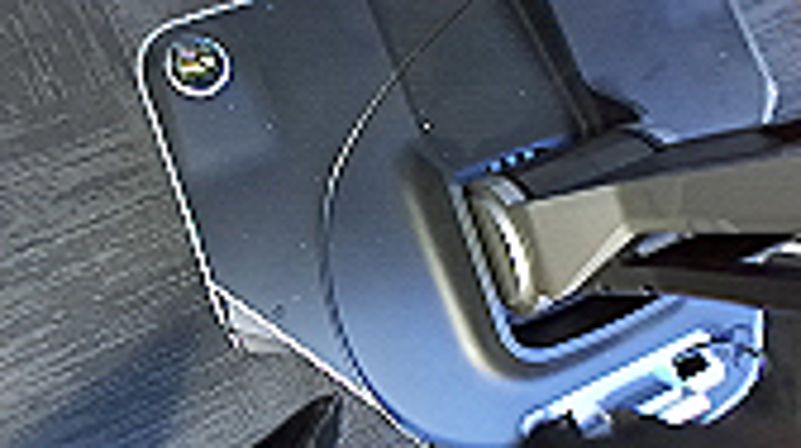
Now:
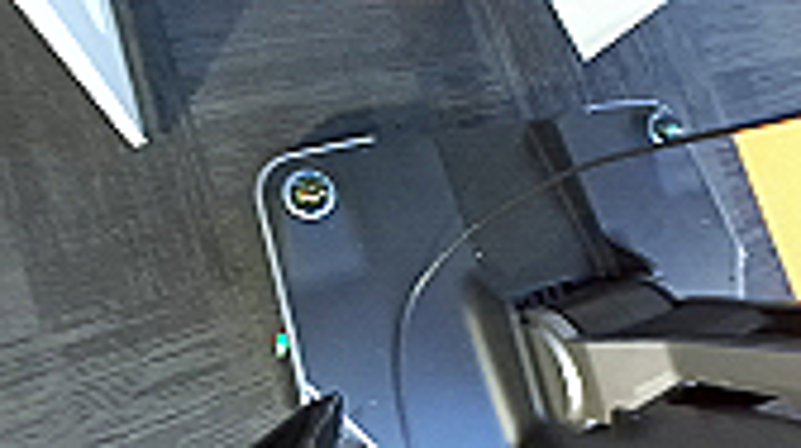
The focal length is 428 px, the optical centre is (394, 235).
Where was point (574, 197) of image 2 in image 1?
[552, 45]
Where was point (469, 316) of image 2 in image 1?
[408, 197]
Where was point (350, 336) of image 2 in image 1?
[264, 228]
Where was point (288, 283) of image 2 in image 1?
[180, 173]
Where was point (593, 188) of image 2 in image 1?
[573, 29]
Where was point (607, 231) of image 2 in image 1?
[589, 78]
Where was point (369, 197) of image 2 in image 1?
[275, 64]
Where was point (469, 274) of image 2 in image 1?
[407, 146]
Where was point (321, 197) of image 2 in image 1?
[209, 68]
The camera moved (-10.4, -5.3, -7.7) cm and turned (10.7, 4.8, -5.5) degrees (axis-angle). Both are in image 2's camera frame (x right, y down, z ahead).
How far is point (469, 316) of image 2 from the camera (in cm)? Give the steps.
Same point in image 1: (408, 197)
Lens distortion: small
Without the rotation = (408, 197) rotated by (-10.7, -4.8, 5.5) degrees = (372, 277)
Shift in x = 372 - 469 = -97 px
Pixels from centre = 372 - 394 = -22 px
Depth = (focal length * move right - pixels from centre * move ahead) / shift = (428 * (-10.4) - (-22) * (-7.7)) / (-97) = (-4451.2 - 169.4) / (-97) = -4620.6 / (-97) = 47.6 cm
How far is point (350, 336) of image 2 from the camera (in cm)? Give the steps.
Same point in image 1: (264, 228)
Lens distortion: small
Without the rotation = (264, 228) rotated by (-10.7, -4.8, 5.5) degrees = (219, 295)
Shift in x = 219 - 350 = -131 px
Pixels from centre = 219 - 394 = -175 px
Depth = (focal length * move right - pixels from centre * move ahead) / shift = (428 * (-10.4) - (-175) * (-7.7)) / (-131) = (-4451.2 - 1347.5) / (-131) = -5798.7 / (-131) = 44.3 cm
